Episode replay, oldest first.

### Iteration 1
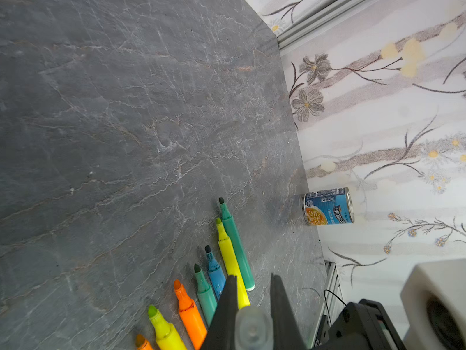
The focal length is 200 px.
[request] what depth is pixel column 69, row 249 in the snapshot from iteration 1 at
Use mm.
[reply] 140 mm
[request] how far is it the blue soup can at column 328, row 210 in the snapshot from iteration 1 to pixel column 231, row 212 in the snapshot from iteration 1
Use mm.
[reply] 299 mm

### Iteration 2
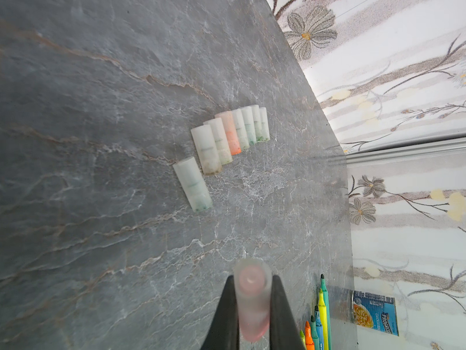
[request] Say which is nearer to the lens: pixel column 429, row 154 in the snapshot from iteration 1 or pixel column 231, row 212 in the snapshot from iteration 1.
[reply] pixel column 231, row 212 in the snapshot from iteration 1

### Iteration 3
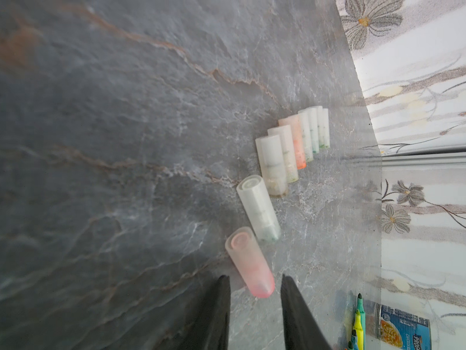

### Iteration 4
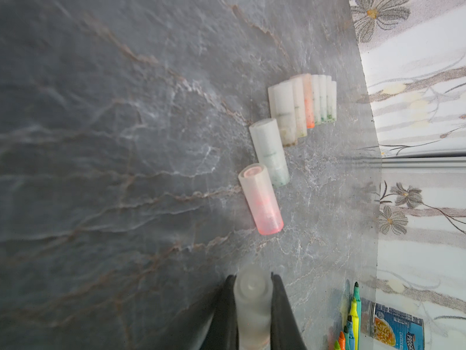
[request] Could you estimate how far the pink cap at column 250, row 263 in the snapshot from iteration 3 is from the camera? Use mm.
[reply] 104 mm
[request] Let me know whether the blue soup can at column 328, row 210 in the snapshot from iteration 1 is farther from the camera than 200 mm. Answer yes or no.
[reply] yes
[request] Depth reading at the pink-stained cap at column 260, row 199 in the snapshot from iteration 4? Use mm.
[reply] 101 mm
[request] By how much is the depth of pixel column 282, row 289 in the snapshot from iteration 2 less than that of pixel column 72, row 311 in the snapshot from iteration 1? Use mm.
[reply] 56 mm
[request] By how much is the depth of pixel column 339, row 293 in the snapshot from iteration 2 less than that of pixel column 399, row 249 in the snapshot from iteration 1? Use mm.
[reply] 74 mm
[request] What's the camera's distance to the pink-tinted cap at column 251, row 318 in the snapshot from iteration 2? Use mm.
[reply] 81 mm
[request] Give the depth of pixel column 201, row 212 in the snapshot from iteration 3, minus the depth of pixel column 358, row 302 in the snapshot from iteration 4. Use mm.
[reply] -206 mm
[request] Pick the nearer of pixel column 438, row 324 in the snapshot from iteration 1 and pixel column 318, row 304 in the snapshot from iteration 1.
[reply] pixel column 438, row 324 in the snapshot from iteration 1
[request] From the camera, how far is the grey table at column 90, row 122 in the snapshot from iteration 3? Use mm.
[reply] 64 mm
